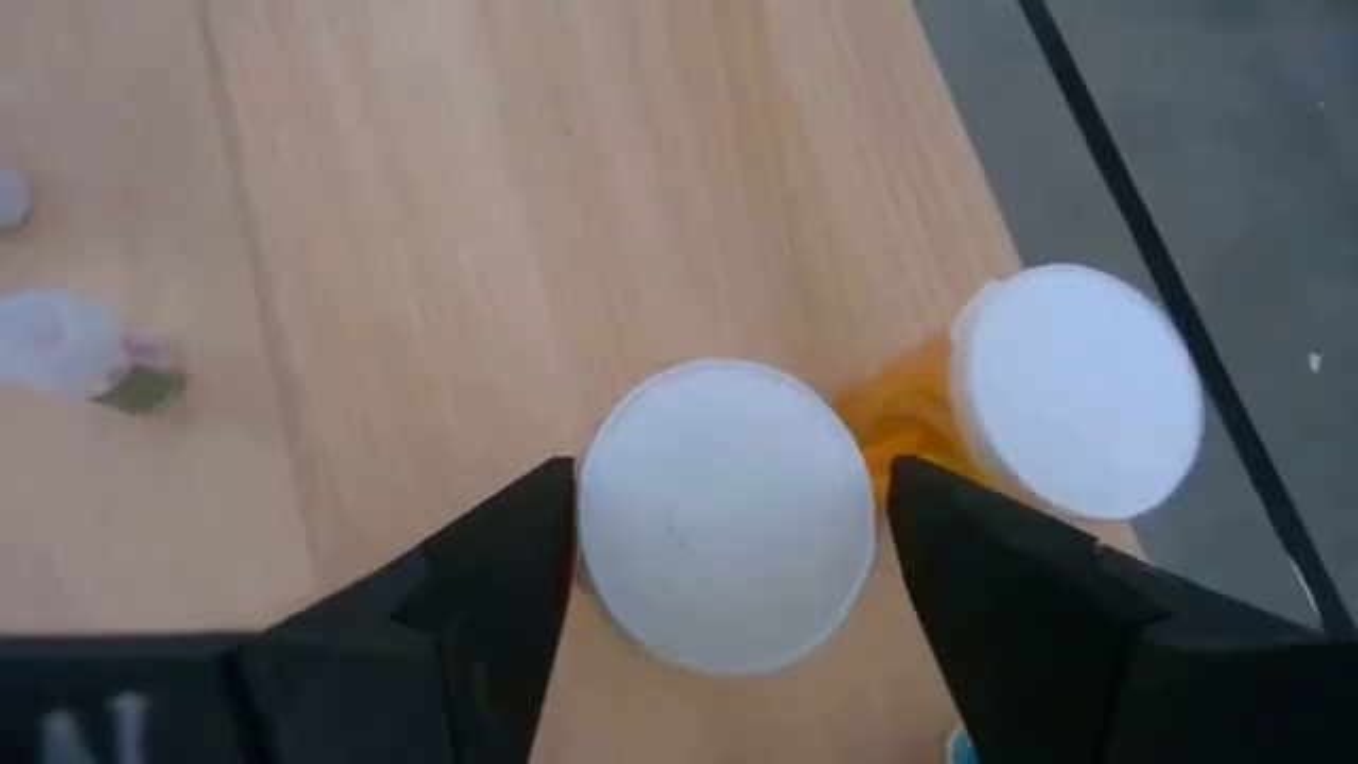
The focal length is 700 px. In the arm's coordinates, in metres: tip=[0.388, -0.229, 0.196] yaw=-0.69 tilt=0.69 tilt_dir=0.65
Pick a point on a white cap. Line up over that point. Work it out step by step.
White cap: pixel (1076, 389)
Going straight down, the gripper lands at: (742, 504)
Offset right in the image ≈ 0.054 m
Offset up in the image ≈ 0.018 m
Image right, in the arm's axes = (cos(yaw), sin(yaw)) = (cos(-0.69), sin(-0.69)) = (0.771, -0.637)
Image up, in the arm's axes = (-sin(yaw), cos(yaw)) = (0.637, 0.771)
Move = offset right × image right + offset up × image up = 0.054 × (0.771, -0.637) + 0.018 × (0.637, 0.771) = (0.053, -0.021) m
New position = tip + move = (0.388, -0.229) + (0.053, -0.021) = (0.441, -0.250) m
Length of the move = √(0.053² + (-0.021)²) = 0.057 m
Lined up already (within 0.02 m)? 0.057 ≥ 0.02, so no
